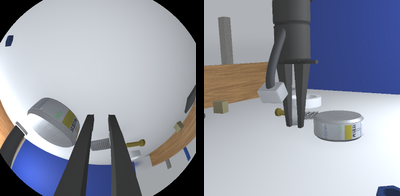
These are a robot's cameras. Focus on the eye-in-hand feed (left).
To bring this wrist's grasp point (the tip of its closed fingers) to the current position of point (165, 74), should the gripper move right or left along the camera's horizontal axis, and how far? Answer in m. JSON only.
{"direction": "right", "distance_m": 0.087}

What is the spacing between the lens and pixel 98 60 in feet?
0.197

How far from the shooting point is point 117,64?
0.199ft

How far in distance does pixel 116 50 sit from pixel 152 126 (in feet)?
0.497

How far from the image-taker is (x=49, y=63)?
0.060 metres

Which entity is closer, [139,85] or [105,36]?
[105,36]

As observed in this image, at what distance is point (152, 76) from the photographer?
0.063 metres

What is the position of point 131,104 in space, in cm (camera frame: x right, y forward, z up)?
(4.3, 8.2, -0.9)

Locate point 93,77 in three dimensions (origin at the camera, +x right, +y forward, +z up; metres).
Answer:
(-0.004, 0.068, 0.021)

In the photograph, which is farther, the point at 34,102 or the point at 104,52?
the point at 34,102

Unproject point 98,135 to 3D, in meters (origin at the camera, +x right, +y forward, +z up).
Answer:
(0.000, 0.116, -0.069)

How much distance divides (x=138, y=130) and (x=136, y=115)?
1.84 inches

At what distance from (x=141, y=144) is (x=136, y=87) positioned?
0.471 ft

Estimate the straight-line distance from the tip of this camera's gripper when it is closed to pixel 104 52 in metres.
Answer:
0.068

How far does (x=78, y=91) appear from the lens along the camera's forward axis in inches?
3.02

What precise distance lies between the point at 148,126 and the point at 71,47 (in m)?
0.174

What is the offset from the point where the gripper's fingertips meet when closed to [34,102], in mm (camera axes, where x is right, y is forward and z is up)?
(-119, 11, 15)

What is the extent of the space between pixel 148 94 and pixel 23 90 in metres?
0.207

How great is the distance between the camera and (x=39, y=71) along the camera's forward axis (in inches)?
2.54

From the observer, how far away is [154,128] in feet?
0.365

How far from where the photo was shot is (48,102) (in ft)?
0.229

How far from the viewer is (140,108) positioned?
0.084 metres
